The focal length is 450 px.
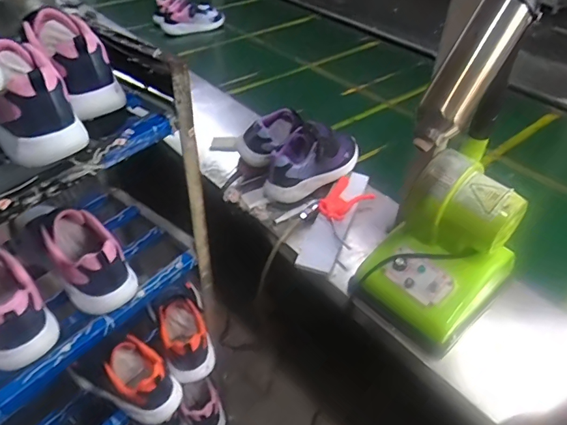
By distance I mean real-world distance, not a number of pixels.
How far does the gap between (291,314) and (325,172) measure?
0.75 meters

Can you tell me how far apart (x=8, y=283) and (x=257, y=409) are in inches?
35.00

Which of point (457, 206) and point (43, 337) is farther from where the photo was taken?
point (457, 206)

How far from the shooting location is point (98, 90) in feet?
1.71

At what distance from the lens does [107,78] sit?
1.720 ft

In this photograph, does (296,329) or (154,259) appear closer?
(154,259)

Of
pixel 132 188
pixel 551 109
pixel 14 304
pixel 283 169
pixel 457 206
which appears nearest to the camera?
pixel 14 304

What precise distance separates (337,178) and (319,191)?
0.05 m

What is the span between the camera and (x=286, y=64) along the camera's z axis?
1596mm

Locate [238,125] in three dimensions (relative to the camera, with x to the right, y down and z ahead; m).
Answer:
(-0.133, -0.259, 1.352)

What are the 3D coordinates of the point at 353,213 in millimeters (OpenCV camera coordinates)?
(138, 2, 899)

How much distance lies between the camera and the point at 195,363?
31.28 inches

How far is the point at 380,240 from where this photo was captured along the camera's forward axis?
919 millimetres

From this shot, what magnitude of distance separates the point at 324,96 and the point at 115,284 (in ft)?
2.94

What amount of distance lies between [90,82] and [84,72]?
0.01 m

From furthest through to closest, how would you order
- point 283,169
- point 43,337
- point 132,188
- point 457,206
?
point 132,188 > point 283,169 > point 457,206 > point 43,337

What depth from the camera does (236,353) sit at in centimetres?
146.0

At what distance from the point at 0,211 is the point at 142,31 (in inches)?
58.70

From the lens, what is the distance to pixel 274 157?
0.90 m

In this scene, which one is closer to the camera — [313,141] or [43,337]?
[43,337]

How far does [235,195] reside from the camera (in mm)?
962

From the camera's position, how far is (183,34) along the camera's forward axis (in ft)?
5.53

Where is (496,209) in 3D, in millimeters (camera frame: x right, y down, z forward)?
(311, -4, 666)
